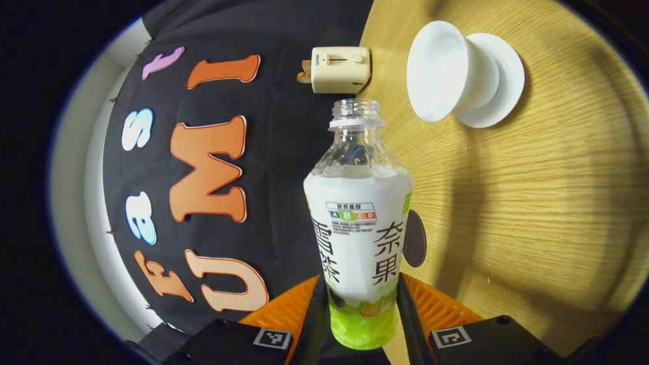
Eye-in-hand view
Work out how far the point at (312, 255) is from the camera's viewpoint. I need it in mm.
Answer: ~602 millimeters.
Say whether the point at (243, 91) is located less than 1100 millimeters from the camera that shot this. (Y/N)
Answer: Y.
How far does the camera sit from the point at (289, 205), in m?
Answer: ~0.591 meters.
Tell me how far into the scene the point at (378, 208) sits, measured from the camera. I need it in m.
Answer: ~0.083 meters.
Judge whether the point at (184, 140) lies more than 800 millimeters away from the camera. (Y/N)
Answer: N.
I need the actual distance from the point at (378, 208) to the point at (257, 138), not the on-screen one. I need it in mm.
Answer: ~571 millimeters.
